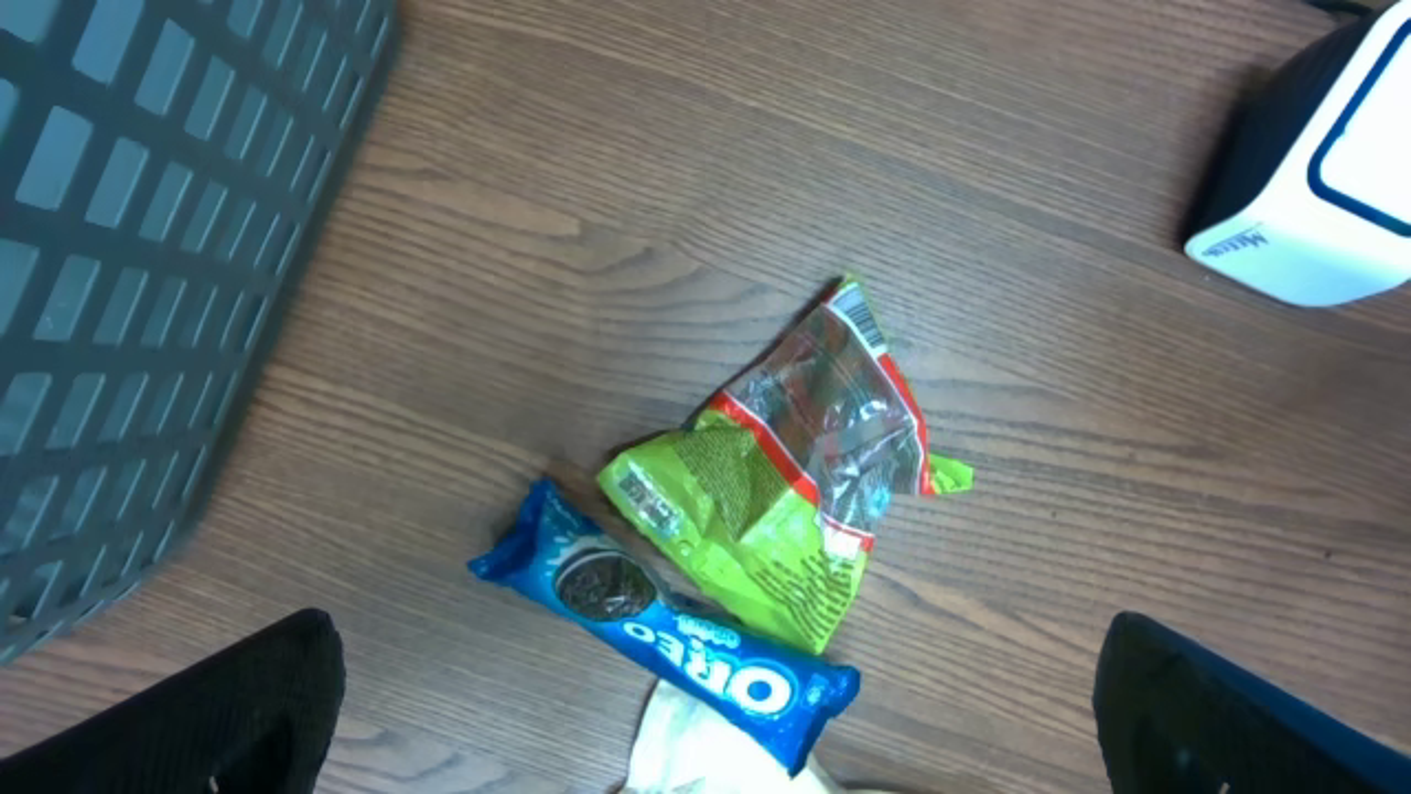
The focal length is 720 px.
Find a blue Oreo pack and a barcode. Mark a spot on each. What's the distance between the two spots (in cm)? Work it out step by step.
Blue Oreo pack: at (777, 691), depth ≈ 34.2 cm
Barcode: at (849, 305), depth ≈ 35.7 cm
Gap in the image plane ≈ 19.0 cm
Depth gap = 35.7 - 34.2 = 1.5 cm
Distance = √(gap in the image plane² + depth gap²) = √(19.0² + 1.5²) = 19.1 cm
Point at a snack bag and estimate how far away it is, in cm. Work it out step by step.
Location: (757, 488)
Edges: (690, 576), (914, 401)
Size in the image = √((914 - 690)² + (576 - 401)²) = 284 px
Physical size ≈ 13.9 cm
Distance = focal length · physical size / size in the image = 720 · 13.9 / 284 = 35.2 cm
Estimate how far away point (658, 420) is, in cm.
37.8
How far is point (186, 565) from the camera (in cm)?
36.4
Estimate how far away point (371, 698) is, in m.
0.370
